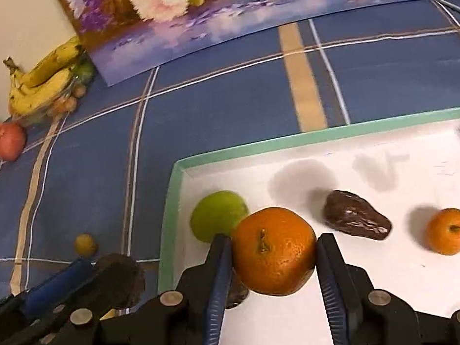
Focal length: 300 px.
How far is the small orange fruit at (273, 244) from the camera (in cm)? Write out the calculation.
Actual size ≈ 3.7 cm
Opposite edges: (273, 207), (273, 295)
Size in the image = 295 − 207 = 88 px
Distance from the camera = focal length × actual size / size in the image = 300 × 3.7 / 88 = 12.6 cm
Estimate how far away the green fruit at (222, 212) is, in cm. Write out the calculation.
Actual size ≈ 4.9 cm
Opposite edges: (190, 226), (245, 204)
Size in the image = √((245 − 190)² + (226 − 204)²) = 59 px
Distance from the camera = focal length × actual size / size in the image = 300 × 4.9 / 59 = 24.9 cm
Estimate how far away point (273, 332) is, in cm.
20.4
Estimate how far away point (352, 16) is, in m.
0.36
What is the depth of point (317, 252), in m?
0.12
